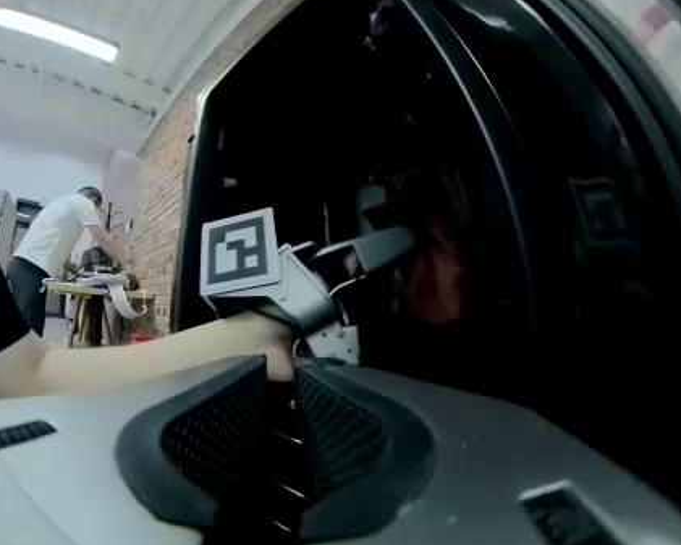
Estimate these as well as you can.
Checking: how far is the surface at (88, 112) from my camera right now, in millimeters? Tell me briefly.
The depth of the surface at (88, 112) is 1272 millimeters.
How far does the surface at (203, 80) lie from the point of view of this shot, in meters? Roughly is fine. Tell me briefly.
The surface at (203, 80) lies at roughly 1.14 meters from the camera.
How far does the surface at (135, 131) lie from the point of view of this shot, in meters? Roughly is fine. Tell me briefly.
Along the camera's viewing axis, the surface at (135, 131) is 1.70 meters out.
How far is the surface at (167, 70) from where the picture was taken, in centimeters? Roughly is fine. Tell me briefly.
Looking through the camera, the surface at (167, 70) is about 138 centimeters away.
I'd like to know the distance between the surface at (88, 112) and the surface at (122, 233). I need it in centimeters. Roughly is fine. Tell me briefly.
The 3D distance between the surface at (88, 112) and the surface at (122, 233) comes to 139 centimeters.
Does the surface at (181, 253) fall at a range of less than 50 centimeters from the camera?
Yep
